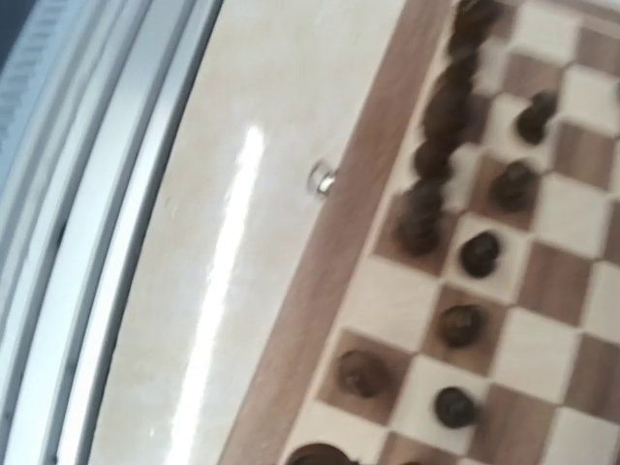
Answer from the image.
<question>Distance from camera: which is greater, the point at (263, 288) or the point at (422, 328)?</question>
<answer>The point at (263, 288)</answer>
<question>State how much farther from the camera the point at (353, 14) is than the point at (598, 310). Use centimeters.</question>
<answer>About 8.4 centimeters</answer>
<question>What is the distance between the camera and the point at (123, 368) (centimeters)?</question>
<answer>About 21.8 centimeters</answer>
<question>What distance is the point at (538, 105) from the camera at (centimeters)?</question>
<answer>About 18.3 centimeters</answer>
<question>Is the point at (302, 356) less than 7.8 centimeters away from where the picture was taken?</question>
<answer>No</answer>
